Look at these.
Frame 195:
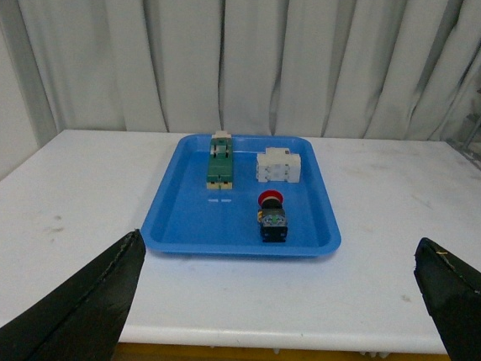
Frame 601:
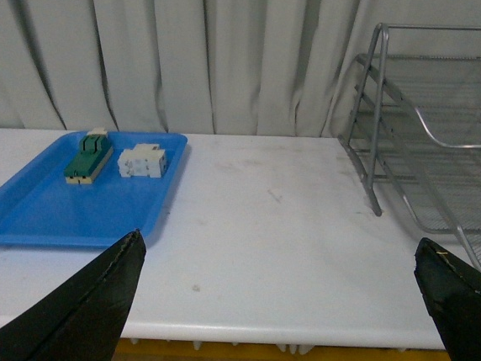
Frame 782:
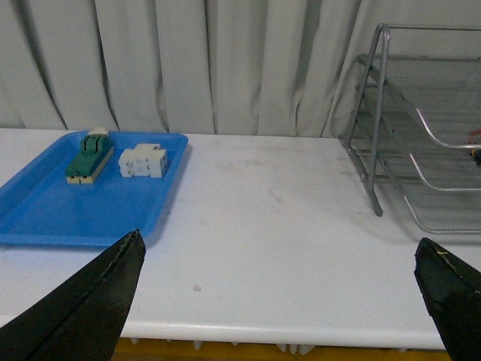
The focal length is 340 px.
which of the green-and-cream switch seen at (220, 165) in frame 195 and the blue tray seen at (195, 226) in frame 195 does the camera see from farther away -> The green-and-cream switch.
